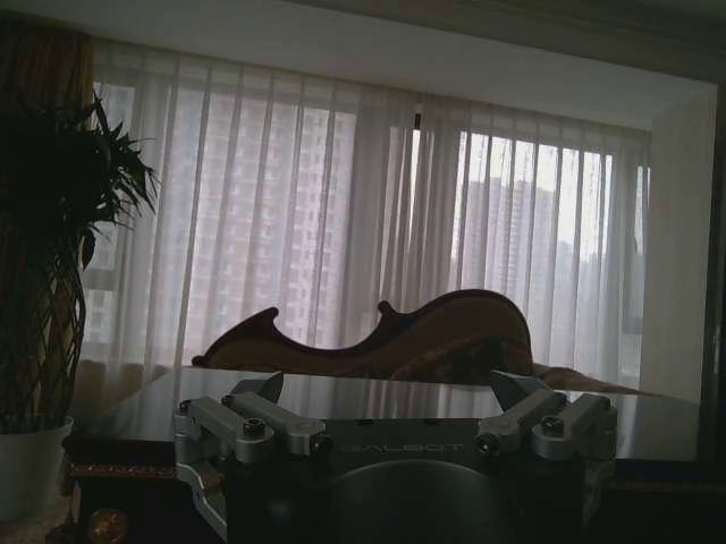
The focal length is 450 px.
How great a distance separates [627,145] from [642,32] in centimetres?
116.1

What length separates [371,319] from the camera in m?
2.719

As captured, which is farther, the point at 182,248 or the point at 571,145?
the point at 571,145

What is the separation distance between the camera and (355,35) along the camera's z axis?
2.080 meters

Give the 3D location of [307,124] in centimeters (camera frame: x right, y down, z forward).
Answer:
(-33.8, -92.6, 271.7)

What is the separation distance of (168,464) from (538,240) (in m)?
2.881

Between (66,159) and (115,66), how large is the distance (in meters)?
1.151

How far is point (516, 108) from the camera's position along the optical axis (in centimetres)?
297.5

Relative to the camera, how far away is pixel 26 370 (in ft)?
5.772

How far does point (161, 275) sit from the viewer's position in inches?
100.36

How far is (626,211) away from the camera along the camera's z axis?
3.089m

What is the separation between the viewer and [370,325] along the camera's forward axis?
2.715 m

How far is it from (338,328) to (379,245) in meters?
0.569

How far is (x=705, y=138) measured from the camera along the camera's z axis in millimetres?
2225

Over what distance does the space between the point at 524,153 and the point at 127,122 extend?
2.465 m

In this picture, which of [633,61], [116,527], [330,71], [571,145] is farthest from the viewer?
[571,145]

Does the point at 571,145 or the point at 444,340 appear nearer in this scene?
the point at 444,340

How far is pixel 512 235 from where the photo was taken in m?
2.943

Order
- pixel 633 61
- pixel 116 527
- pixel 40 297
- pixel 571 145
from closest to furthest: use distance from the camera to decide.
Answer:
pixel 116 527, pixel 40 297, pixel 633 61, pixel 571 145

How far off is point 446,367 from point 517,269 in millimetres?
1264

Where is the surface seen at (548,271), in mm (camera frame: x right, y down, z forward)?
(1235, -29, 2970)

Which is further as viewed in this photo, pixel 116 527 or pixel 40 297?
pixel 40 297

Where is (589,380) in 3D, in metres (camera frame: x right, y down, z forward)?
(0.918, 0.426, 1.801)
